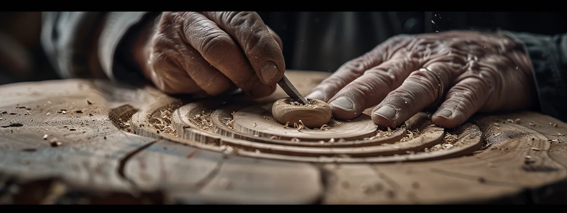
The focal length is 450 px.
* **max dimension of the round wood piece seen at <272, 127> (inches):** 4.3
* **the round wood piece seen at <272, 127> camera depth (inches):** 13.8
